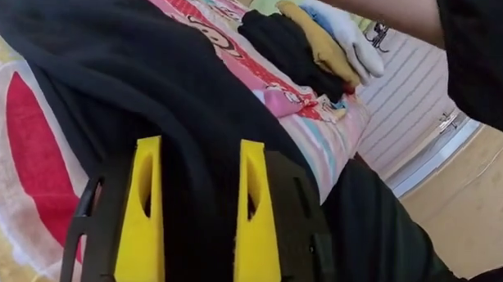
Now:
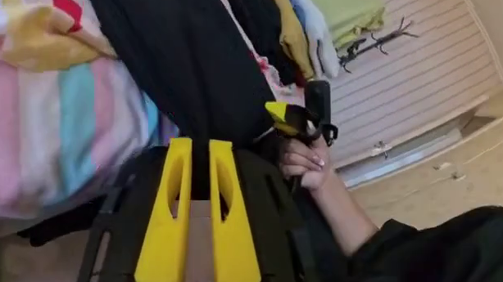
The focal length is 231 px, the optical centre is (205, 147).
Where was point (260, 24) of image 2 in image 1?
[289, 50]
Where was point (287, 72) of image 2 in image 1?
[334, 89]
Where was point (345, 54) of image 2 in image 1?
[374, 34]
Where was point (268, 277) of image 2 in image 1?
on the gripper
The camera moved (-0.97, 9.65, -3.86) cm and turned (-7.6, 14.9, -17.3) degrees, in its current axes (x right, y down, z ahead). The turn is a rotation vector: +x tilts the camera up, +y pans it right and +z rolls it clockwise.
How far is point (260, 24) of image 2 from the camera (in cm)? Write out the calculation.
Same point in image 1: (289, 50)
Lens distortion: too large to triangulate
Estimated depth ≈ 68.3 cm
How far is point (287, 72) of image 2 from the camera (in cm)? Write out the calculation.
Same point in image 1: (334, 89)
Lens distortion: too large to triangulate
Estimated depth ≈ 75.6 cm
